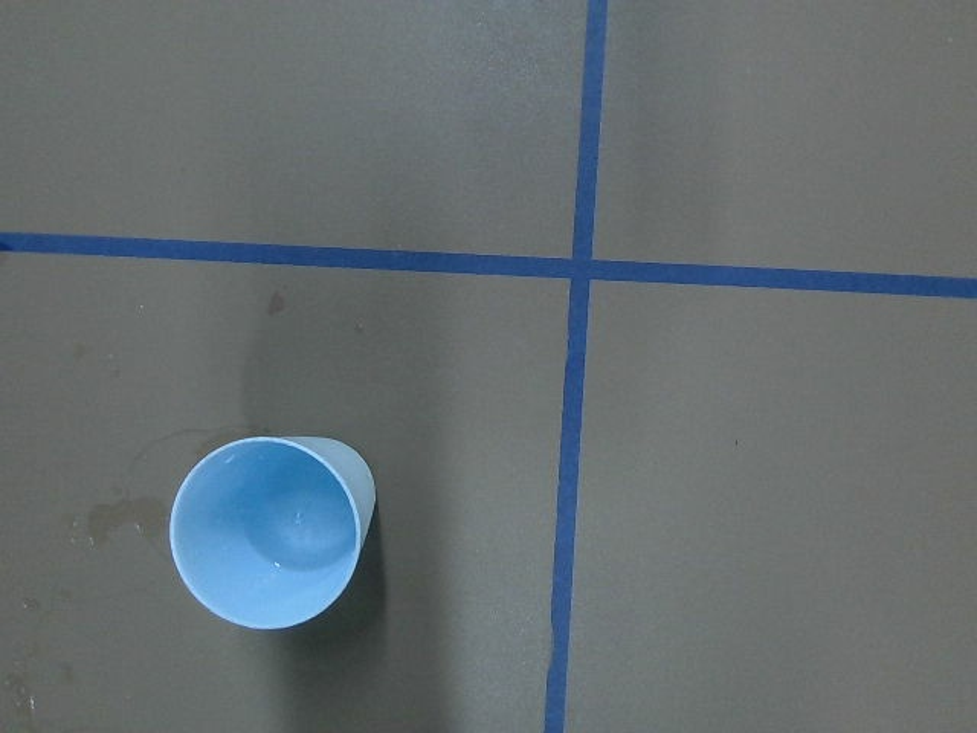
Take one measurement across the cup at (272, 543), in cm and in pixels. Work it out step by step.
Actual size ≈ 8.9 cm
Opposite edges: (272, 437), (272, 628)
Size in pixels = 628 - 437 = 191 px
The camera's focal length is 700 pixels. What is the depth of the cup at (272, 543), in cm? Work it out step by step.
Depth = focal length · actual size / size in pixels = 700 · 8.9 / 191 = 32.6 cm
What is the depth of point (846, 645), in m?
0.356
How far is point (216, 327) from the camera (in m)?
0.363
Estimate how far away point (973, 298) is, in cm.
35.0
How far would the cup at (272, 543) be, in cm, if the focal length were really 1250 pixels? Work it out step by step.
Depth = focal length · actual size / size in pixels = 1250 · 8.9 / 191 = 58.2 cm
